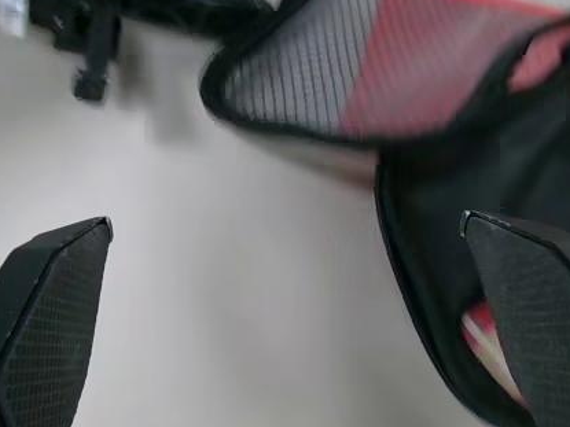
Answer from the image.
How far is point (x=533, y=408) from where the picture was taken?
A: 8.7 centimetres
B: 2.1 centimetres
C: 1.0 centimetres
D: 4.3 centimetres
A
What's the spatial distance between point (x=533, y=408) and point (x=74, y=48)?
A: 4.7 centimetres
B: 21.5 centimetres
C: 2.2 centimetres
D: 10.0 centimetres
B
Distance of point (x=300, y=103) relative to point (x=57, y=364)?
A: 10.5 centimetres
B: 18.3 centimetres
B
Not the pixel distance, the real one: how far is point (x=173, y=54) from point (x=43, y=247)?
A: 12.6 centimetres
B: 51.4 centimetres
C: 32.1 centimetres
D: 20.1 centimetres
D
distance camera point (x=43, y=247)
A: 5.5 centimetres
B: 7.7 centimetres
B
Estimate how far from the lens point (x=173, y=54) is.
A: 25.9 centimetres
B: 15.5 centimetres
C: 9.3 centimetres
A
